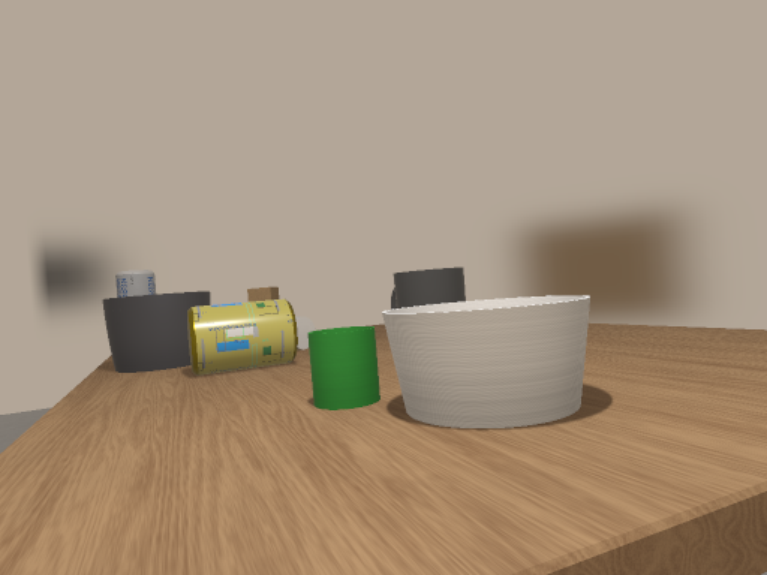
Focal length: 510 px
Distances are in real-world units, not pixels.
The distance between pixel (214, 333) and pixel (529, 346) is 14.4 inches.
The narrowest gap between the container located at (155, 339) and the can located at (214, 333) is 2.2 inches.
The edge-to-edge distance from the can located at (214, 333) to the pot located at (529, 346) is 9.1 inches.
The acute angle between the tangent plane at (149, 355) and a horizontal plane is 83°.
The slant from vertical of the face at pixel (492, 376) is 9°.
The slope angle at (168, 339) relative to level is 84°.
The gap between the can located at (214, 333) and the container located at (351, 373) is 7.4 inches.
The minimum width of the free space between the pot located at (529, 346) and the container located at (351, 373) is 0.7 inches.
